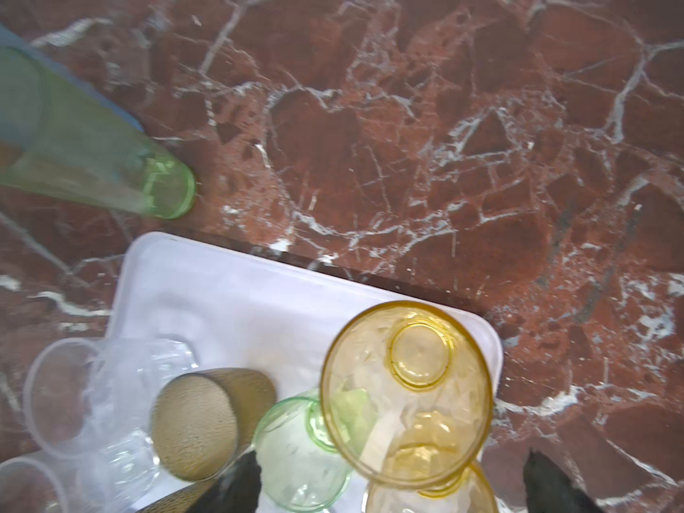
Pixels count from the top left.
- To get the tool pointing straight at the tall green tumbler at [36, 138], which way do I go and by how much? No need to be exact.
- 0.22 metres to the left / 0.08 metres up
- How far should the end effector advance along its axis to be level with the tray at [260, 314]? No need to be exact.
- 0.21 metres
- side-to-side offset of the tray at [260, 314] from fingertips
No need to be exact.
- 0.13 metres to the left
- The tall green tumbler at [36, 138]: how far in front of the fingers, along the direction the hand points? No need to be exact.
- 0.15 metres
